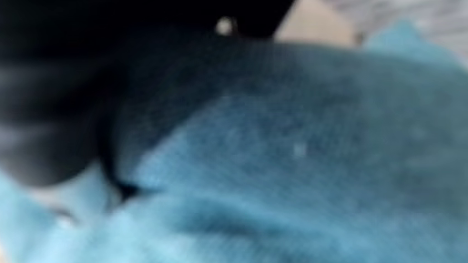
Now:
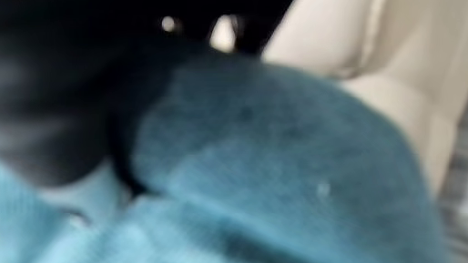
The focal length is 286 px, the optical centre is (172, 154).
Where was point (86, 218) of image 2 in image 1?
moved
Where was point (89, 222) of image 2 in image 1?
moved
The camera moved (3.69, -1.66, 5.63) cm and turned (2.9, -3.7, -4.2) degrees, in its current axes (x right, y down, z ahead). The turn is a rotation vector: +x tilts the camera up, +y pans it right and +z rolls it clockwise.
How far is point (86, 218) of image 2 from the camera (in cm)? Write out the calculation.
Same point in image 1: it moved, so can't triangulate
Depth ~ 7.8 cm
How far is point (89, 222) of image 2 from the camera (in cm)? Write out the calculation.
Same point in image 1: it moved, so can't triangulate
Depth ~ 7.9 cm
